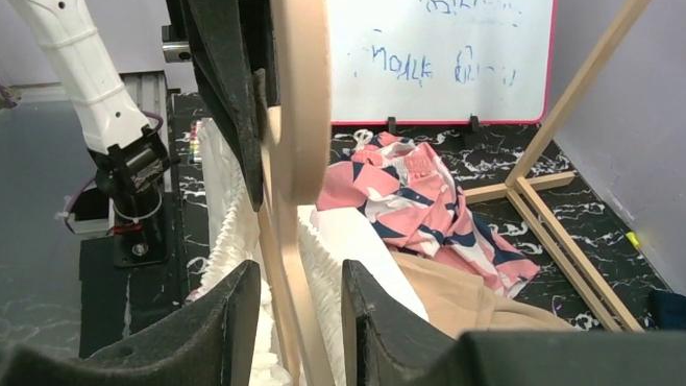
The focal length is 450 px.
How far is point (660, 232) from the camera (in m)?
0.724
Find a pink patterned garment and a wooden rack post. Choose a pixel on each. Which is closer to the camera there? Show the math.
Pink patterned garment: pixel (394, 182), depth: about 66.3 cm
Wooden rack post: pixel (519, 189), depth: about 73.7 cm
Comparison: 66.3 < 73.7
Closer to the camera: pink patterned garment
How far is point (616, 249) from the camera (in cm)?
72.4
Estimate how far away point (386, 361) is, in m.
0.067
